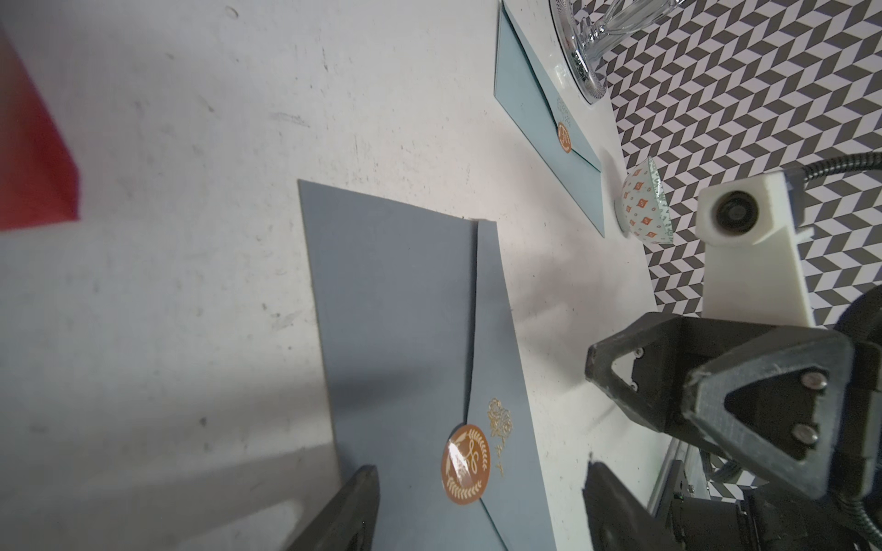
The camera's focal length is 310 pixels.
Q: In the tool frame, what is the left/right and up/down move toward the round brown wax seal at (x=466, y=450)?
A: 1 millimeter left, 36 millimeters down
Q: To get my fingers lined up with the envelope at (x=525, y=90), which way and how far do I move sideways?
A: 53 millimeters right
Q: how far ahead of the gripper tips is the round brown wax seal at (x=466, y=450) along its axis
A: roughly 35 millimeters
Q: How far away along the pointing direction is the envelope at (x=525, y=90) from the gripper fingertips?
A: roughly 269 millimeters
